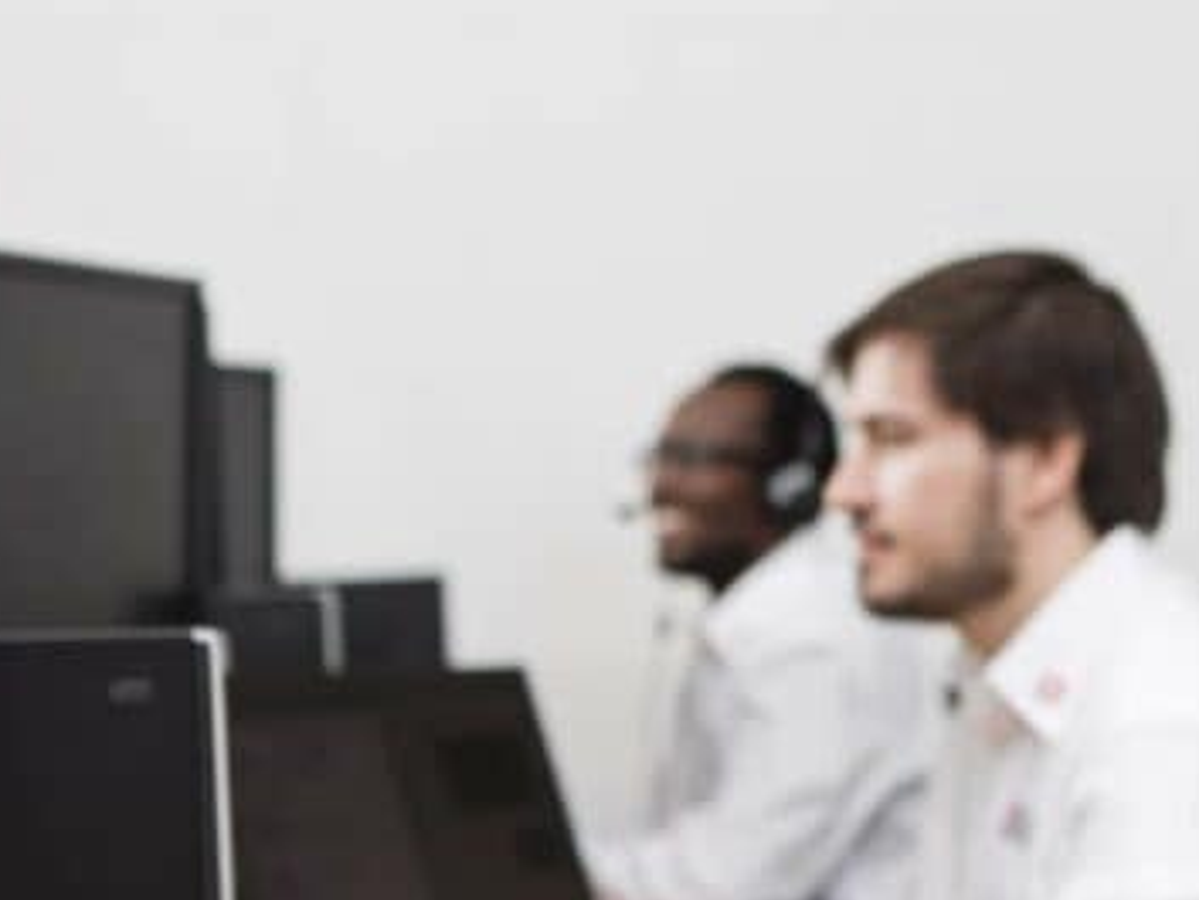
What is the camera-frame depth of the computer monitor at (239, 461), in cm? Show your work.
Edges: (244, 361), (244, 590)
True size parallel to the image plane ≈ 27.2 cm
Size in the image = 590 - 361 = 229 px
Focal length ≈ 3170 px
Distance from the camera = focal length × true size / size in the image = 3170 × 27.2 / 229 = 376.5 cm
